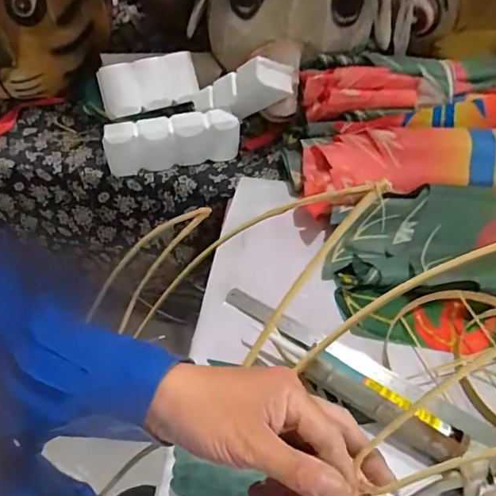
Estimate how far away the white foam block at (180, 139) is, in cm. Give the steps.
Opposite edges: (104, 153), (240, 132)
Real size ≈ 28.9 cm
Size in the image = √((240 - 104)² + (153 - 132)²) = 138 px
Focal length ≈ 480 px
Depth = focal length · real size / size in the image = 480 · 28.9 / 138 = 100.5 cm
